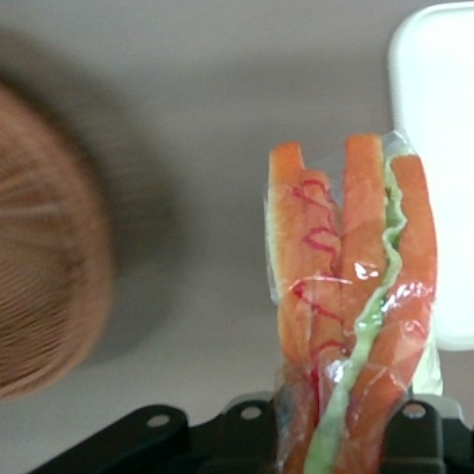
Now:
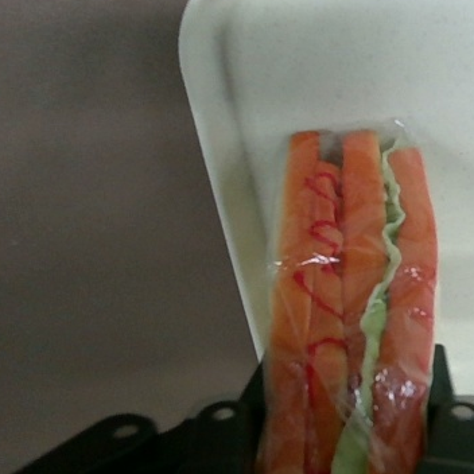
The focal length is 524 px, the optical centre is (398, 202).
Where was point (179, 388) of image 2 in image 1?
hidden
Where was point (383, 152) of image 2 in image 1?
moved
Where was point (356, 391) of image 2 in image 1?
moved
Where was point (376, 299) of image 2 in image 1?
moved
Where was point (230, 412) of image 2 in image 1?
on the gripper
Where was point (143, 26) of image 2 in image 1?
[366, 38]
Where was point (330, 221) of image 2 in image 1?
moved
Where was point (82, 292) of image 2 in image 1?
hidden
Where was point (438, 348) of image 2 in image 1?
on the gripper
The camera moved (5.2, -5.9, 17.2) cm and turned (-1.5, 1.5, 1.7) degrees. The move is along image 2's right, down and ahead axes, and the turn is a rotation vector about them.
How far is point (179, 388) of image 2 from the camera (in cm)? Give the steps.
Same point in image 1: hidden, so can't triangulate
Estimated depth: about 24.0 cm
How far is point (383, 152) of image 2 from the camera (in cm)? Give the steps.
Same point in image 1: it moved, so can't triangulate
Estimated depth: about 18.6 cm
